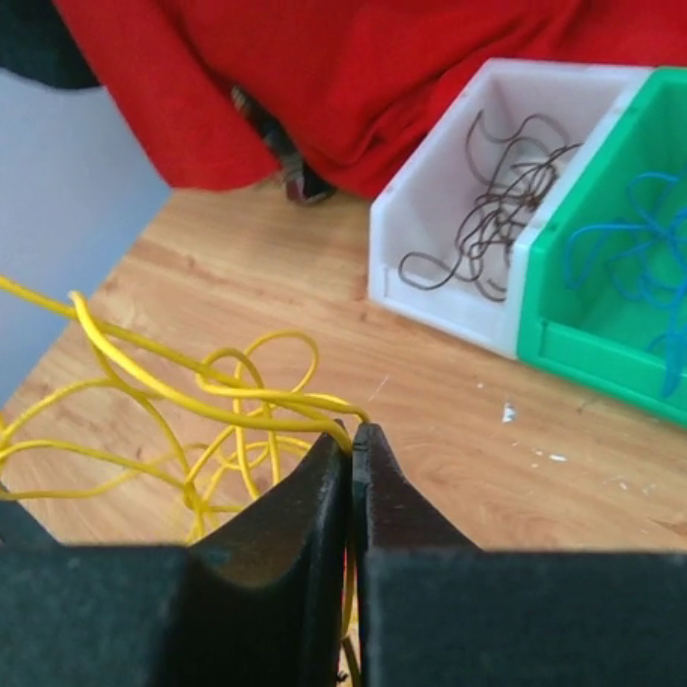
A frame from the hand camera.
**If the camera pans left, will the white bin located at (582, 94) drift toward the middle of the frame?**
No

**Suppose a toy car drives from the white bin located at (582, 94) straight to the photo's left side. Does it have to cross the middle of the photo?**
Yes

